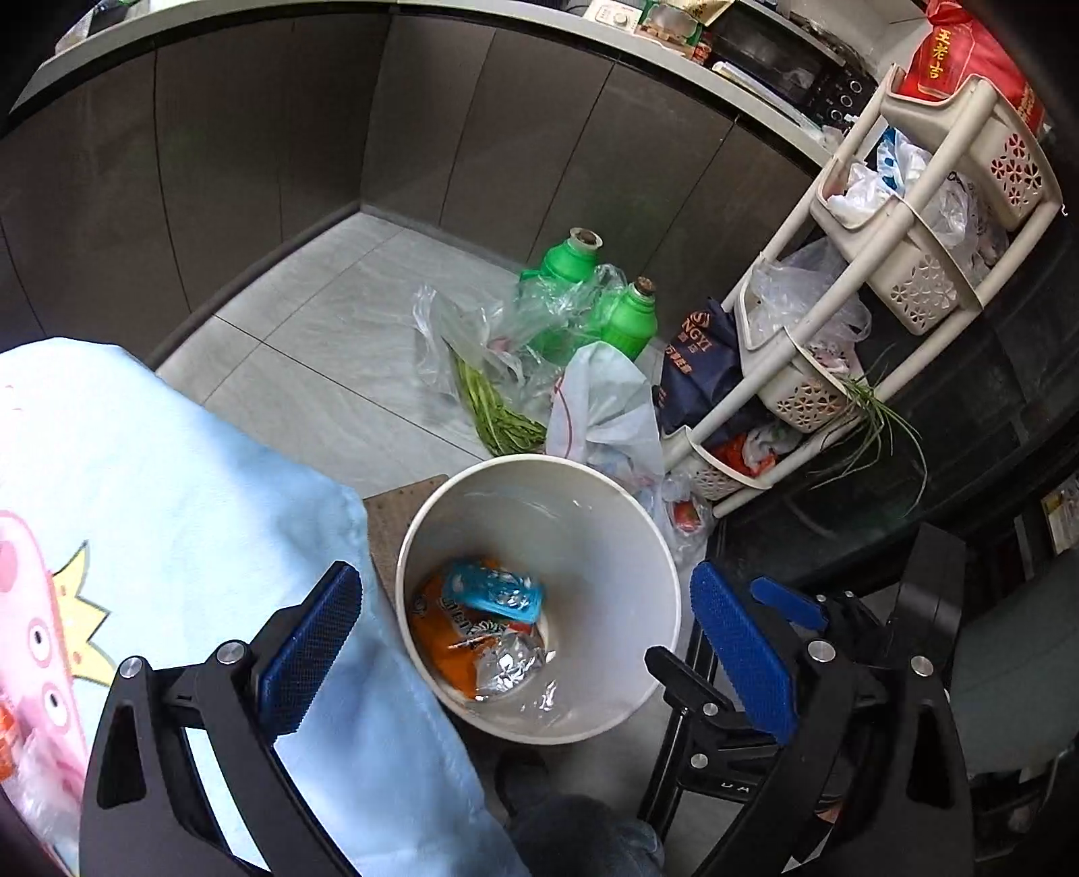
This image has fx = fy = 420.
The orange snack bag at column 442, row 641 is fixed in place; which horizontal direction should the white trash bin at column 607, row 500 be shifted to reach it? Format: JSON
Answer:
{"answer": "left"}
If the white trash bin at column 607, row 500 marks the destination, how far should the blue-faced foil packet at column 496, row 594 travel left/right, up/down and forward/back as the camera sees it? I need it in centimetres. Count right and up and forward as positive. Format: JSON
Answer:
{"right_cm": 9.3, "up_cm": 10.9, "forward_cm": -9.6}
